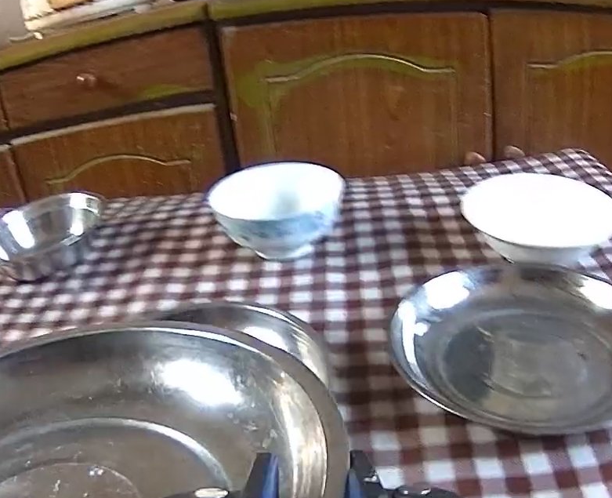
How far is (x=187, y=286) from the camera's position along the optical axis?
548 mm

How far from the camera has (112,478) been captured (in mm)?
171

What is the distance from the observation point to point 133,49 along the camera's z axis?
810mm

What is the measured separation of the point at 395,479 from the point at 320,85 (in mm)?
608

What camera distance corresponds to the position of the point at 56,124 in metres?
0.871

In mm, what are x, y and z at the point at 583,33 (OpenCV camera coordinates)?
(385, -313, 717)

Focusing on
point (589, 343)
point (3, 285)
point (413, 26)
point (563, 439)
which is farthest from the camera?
point (413, 26)

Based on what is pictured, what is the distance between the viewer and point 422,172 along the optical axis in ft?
2.743

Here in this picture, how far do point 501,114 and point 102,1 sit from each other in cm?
66.8

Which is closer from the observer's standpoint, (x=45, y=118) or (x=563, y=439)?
(x=563, y=439)

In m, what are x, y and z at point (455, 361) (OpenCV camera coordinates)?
(0.108, 0.080, 0.405)

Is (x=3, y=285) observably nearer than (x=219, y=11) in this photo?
Yes

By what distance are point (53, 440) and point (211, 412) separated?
60mm

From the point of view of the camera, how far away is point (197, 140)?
86.9 centimetres

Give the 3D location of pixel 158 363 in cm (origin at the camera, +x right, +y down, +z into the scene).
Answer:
(-5.2, 3.9, 19.7)

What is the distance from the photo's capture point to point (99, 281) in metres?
0.583

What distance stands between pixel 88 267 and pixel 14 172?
42.1 cm

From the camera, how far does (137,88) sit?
2.749 feet

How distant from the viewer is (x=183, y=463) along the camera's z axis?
0.174 m

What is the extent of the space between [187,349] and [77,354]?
0.044 m

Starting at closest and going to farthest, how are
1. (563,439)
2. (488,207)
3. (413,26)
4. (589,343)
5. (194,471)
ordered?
(194,471) → (563,439) → (589,343) → (488,207) → (413,26)

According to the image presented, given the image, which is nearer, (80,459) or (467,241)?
(80,459)

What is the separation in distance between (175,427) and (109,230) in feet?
1.795
